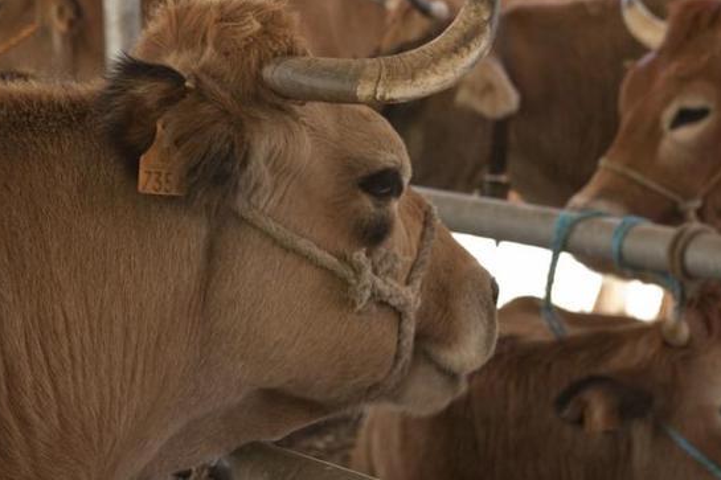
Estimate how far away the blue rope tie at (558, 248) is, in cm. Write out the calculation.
Opposite edges: (585, 212), (552, 335)
Actual size: about 26.7 cm
Size in pixels = sqrt((585 - 552)^2 + (335 - 212)^2) = 127 px
Focal length: about 1560 px
Distance = focal length * actual size / size in pixels = 1560 * 26.7 / 127 = 328.0 cm
